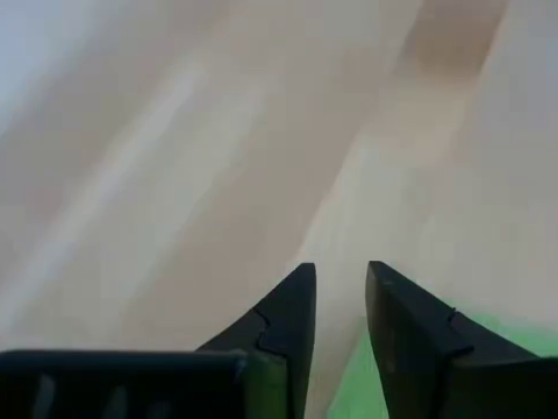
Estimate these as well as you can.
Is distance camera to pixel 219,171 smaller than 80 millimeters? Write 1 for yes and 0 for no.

0

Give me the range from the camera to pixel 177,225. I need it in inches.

6.6

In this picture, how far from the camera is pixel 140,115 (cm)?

18.3

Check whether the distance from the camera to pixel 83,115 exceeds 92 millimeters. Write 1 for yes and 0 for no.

1

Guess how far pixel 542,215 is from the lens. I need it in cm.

18.4

